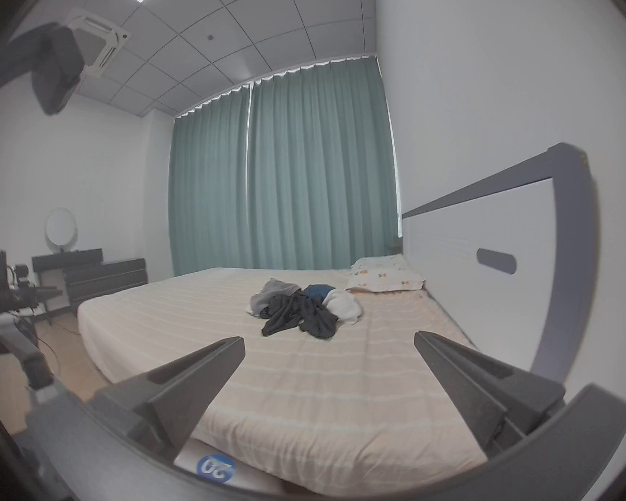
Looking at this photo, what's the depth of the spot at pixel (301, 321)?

71.9 cm

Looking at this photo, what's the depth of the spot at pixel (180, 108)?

222.4 cm

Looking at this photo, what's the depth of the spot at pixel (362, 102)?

168.2 cm

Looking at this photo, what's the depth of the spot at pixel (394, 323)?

63.3 cm

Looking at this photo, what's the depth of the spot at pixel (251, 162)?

210.4 cm

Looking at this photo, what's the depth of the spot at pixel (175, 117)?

239.3 cm

